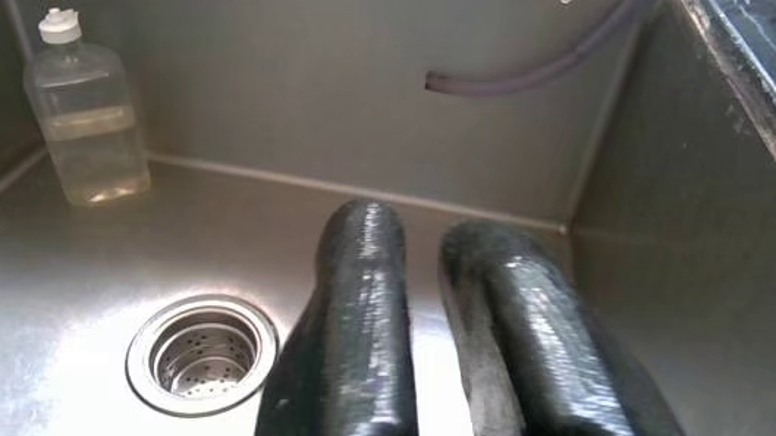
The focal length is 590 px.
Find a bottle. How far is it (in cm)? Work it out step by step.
Pixel: (88, 103)
Opposite edges: (55, 8), (110, 200)
Size in the image = √((110 − 55)² + (200 − 8)²) = 200 px
Actual size ≈ 16.6 cm
Depth = focal length × actual size ÷ size in the image = 590 × 16.6 ÷ 200 = 49.0 cm
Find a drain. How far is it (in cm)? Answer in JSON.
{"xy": [201, 354], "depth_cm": 43.2}
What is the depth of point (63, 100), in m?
0.469
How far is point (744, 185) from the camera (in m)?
0.223
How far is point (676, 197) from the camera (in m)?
0.283
